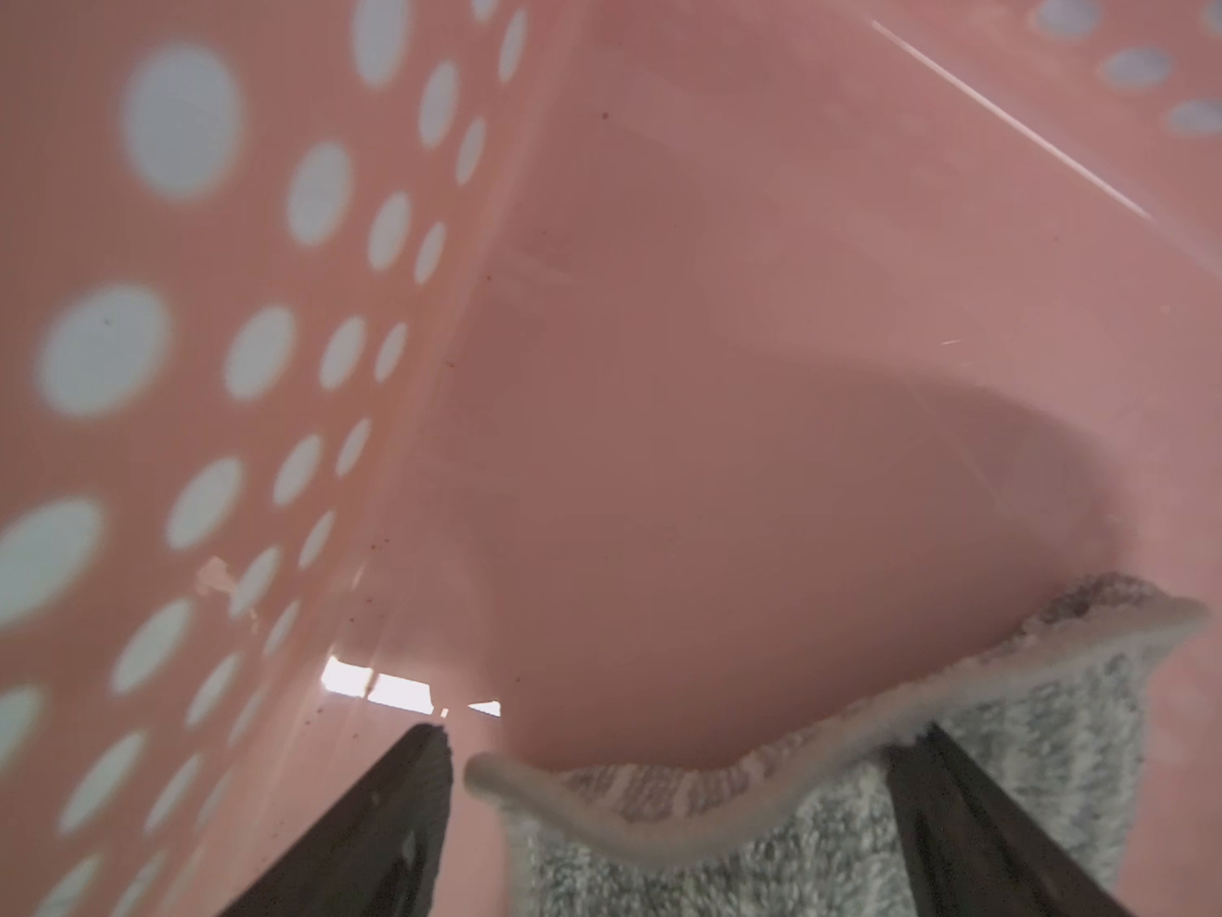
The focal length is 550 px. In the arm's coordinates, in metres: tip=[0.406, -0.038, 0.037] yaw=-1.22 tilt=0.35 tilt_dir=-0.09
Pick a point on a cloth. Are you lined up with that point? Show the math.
Cloth: at (773, 833)
Spot straight below the gripper: (626, 666)
Gap right in the image ≈ 0.022 m
Gap up in the image ≈ -0.015 m
Image right, in the arm's axes = (cos(yaw), sin(yaw)) = (cos(-1.22), sin(-1.22)) = (0.344, -0.939)
Image up, in the arm's axes = (-sin(yaw), cos(yaw)) = (0.939, 0.344)
Move = gap right · image right + gap up · image up = 0.022 · (0.344, -0.939) + (-0.015) · (0.939, 0.344) = (-0.007, -0.026) m
New position = tip + move = (0.406, -0.038) + (-0.007, -0.026) = (0.399, -0.064) m
Length of the move = √((-0.007)² + (-0.026)²) = 0.027 m
Lined up (within 0.02 m)? 0.027 ≥ 0.02, so no
